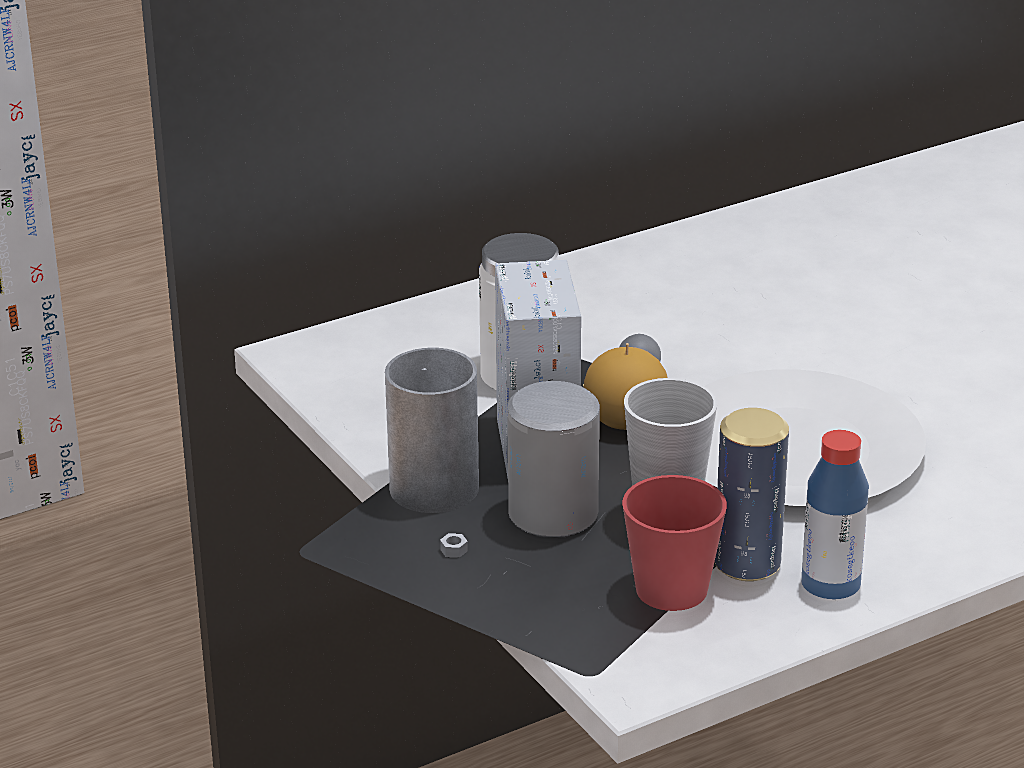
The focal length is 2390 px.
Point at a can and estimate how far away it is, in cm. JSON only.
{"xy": [752, 493], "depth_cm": 184.1}
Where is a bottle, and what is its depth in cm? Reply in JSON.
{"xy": [835, 519], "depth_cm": 182.9}
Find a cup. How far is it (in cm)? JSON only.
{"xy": [669, 428], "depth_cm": 187.8}
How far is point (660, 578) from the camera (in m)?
1.837
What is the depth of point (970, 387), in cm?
214.1
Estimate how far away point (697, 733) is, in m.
2.792
